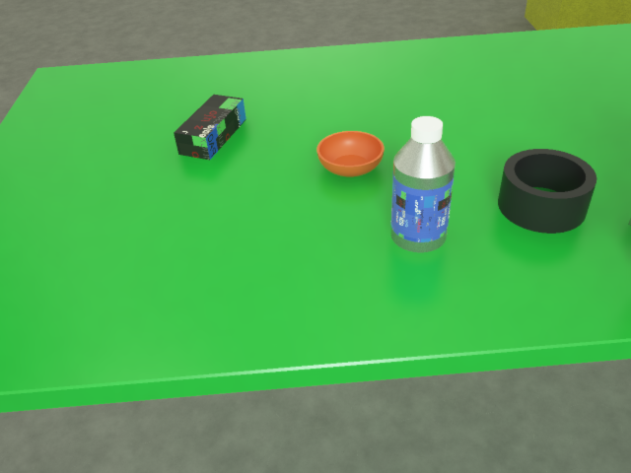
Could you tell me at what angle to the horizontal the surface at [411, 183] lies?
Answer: About 90°.
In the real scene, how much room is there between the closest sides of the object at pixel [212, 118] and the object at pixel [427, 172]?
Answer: About 279 millimeters.
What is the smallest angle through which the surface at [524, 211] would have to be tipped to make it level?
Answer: About 90°.
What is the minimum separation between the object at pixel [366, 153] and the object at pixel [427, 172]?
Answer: About 85 millimeters.
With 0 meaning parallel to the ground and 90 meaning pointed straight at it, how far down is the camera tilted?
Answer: About 40°.
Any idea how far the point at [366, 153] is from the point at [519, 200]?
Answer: About 220 millimeters.
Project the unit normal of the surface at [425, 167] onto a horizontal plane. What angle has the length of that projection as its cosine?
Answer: About 33°.
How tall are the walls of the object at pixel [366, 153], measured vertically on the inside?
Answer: About 25 millimeters.
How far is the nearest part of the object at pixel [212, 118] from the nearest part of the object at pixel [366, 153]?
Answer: About 144 millimeters.
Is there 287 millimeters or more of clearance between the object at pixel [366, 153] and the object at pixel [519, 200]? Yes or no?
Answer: No.
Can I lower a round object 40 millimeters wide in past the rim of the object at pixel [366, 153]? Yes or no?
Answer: Yes.
